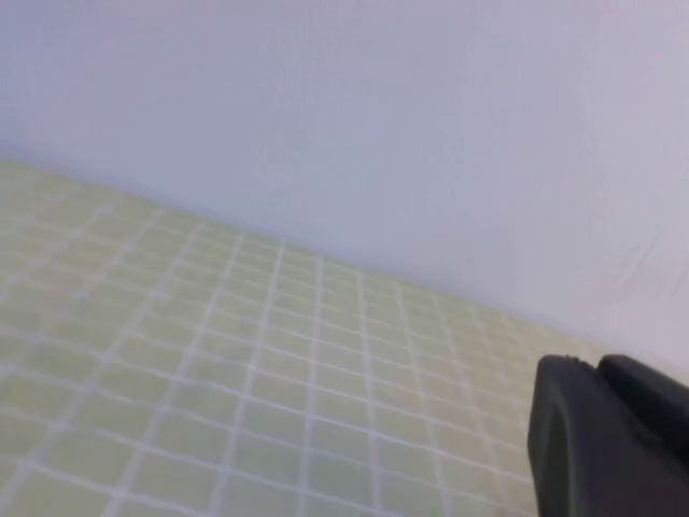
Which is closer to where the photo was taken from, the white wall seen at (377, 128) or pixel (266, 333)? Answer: pixel (266, 333)
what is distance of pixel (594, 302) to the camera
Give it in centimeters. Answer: ~61.3 centimetres
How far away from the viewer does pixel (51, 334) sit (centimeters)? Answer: ~36.0 centimetres
